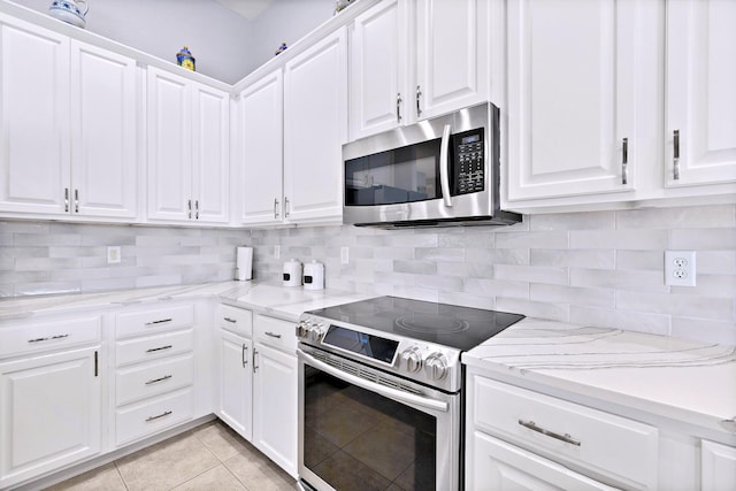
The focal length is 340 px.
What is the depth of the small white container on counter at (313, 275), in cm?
233.8
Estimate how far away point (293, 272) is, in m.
2.482
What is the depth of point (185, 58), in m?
2.523
